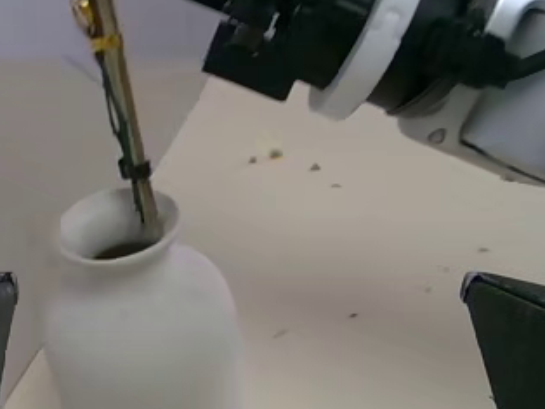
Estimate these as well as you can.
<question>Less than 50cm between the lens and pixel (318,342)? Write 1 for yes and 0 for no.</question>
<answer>1</answer>
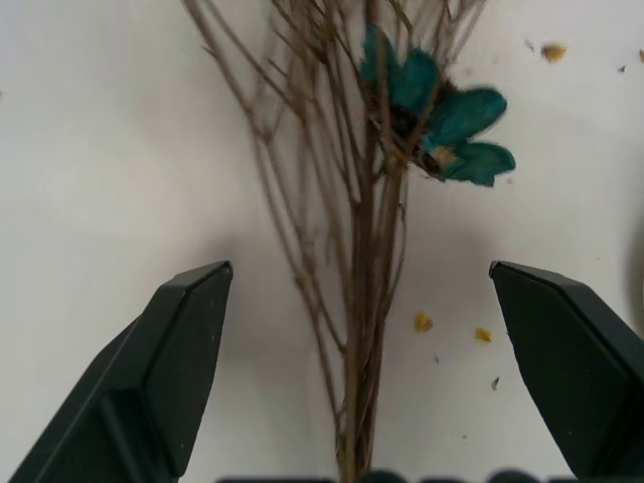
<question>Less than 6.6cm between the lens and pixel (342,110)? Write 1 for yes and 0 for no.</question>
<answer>0</answer>
